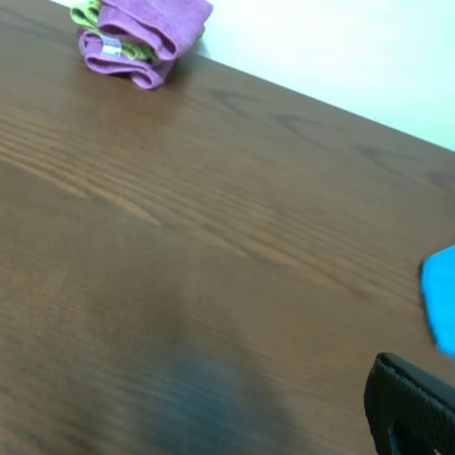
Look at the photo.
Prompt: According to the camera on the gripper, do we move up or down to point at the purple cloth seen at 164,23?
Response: up

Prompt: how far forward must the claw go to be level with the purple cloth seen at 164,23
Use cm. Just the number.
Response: 39.4

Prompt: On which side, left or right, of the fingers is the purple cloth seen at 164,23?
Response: left

